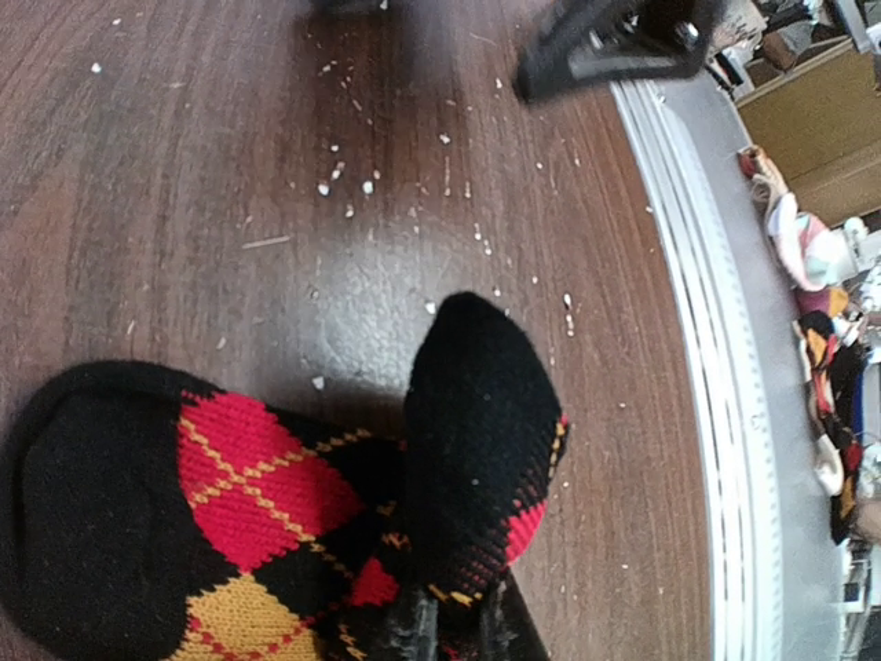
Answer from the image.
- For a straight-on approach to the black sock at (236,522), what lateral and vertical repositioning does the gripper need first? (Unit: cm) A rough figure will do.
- left: 4cm / up: 2cm
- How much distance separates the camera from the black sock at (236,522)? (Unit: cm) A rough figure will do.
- approximately 8cm
